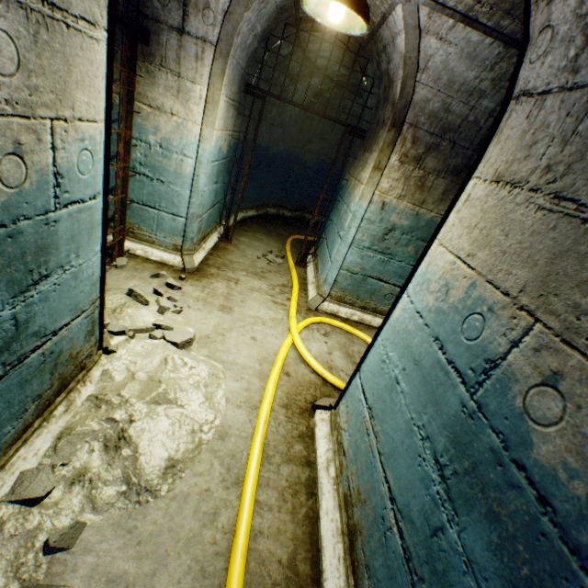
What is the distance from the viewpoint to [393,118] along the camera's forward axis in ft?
9.66

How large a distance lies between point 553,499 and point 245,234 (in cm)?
520

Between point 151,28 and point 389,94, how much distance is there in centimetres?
235

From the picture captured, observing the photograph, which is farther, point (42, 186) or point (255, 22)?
point (255, 22)

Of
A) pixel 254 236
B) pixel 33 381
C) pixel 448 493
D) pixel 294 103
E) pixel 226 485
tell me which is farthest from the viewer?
pixel 254 236

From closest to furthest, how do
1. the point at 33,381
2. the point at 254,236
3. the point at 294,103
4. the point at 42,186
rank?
the point at 42,186 → the point at 33,381 → the point at 294,103 → the point at 254,236

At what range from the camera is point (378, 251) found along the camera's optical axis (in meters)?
3.54

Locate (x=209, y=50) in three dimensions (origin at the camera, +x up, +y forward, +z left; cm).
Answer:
(221, 267, 76)

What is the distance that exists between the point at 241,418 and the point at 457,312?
5.27 ft

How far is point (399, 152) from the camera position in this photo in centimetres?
304

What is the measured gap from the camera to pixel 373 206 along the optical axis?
10.8 ft

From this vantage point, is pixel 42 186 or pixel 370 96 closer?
pixel 42 186

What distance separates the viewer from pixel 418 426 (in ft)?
4.14

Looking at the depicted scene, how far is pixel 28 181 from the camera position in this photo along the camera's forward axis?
1033 millimetres

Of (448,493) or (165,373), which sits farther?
(165,373)

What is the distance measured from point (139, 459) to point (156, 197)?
2695mm

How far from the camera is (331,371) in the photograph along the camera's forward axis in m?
2.89

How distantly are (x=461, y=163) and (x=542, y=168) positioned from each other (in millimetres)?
2390

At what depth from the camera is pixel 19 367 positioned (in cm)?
127

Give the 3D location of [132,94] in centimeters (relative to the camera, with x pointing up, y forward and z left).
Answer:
(175, 257, 141)

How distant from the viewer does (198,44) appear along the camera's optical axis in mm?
2641

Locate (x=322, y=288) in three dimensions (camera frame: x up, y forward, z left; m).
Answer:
(0.07, 3.87, -0.38)

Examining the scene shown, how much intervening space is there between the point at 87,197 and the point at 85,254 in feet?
0.98
